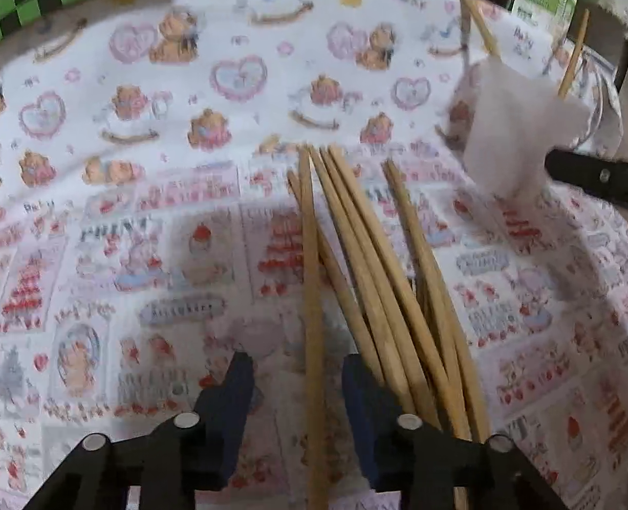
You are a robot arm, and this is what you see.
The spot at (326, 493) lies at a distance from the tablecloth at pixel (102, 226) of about twenty centimetres.
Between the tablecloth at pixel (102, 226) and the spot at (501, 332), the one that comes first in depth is the spot at (501, 332).
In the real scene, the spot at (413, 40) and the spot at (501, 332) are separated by twenty centimetres, point to point.
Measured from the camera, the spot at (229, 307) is fourteen centimetres away.
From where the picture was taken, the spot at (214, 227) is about eighteen centimetres away.
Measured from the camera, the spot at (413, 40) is eighteen centimetres away.
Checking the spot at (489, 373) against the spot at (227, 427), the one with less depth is the spot at (227, 427).
